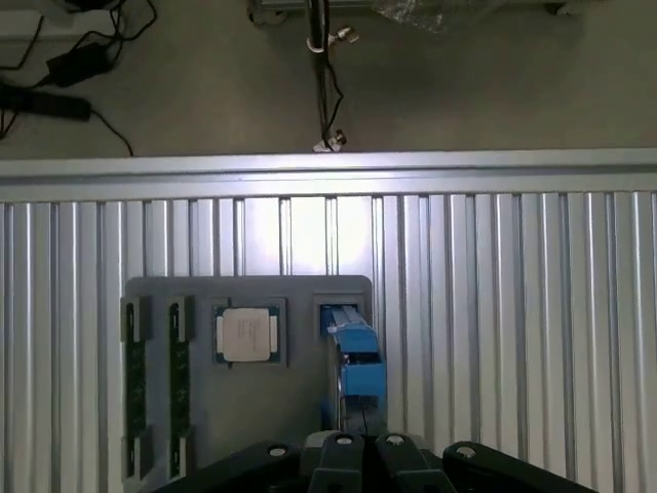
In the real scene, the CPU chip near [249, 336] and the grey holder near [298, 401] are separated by 6.8 cm, point to point.
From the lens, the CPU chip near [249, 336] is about 31.7 cm away.
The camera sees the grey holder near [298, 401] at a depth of 33.0 cm.
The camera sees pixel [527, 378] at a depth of 33.8 cm.
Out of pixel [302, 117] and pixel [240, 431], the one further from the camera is pixel [302, 117].
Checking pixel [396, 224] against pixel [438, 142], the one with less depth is pixel [396, 224].
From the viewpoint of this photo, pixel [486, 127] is 117.3 cm away.
